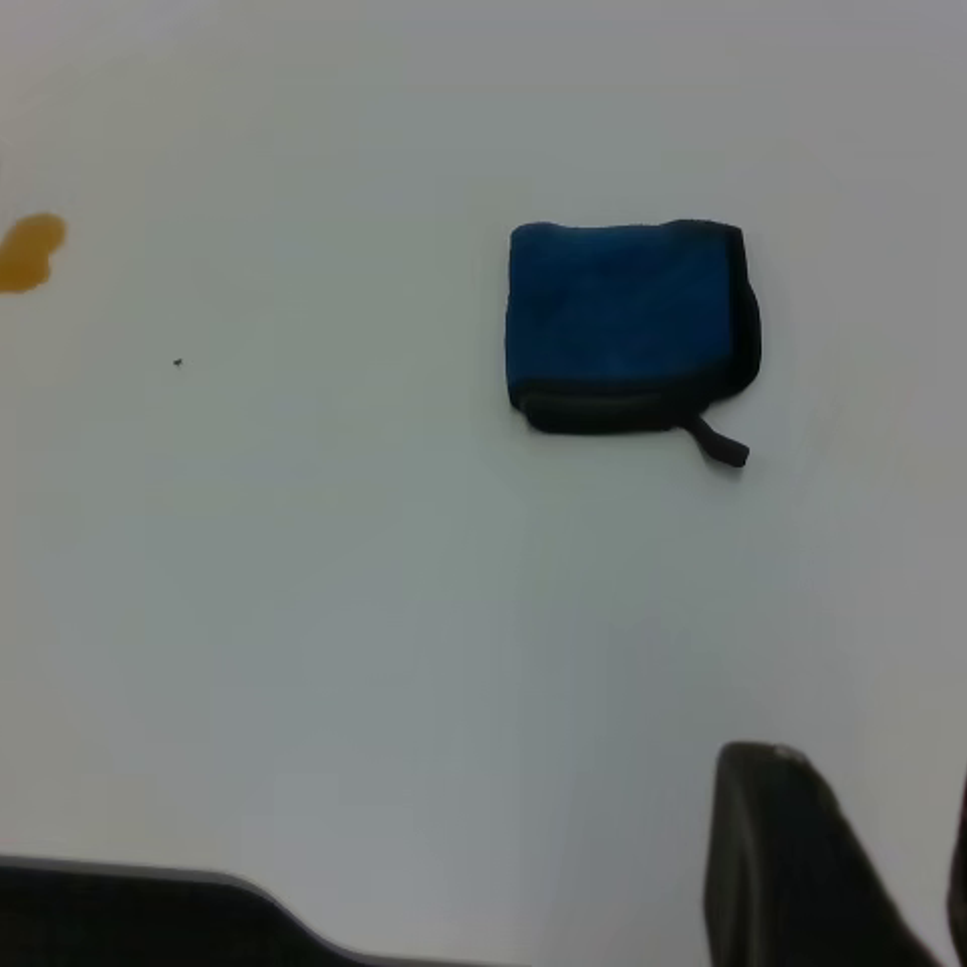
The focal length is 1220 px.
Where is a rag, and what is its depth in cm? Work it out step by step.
Position in the image: (631, 321)
Edge pixels: (506, 344), (760, 344)
Size in the image = 760 - 506 = 254 px
Real size ≈ 11.6 cm
Distance from the camera = focal length * real size / size in the image = 1220 * 11.6 / 254 = 55.7 cm
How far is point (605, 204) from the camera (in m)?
0.634
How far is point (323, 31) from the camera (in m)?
0.717
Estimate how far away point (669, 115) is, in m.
0.666
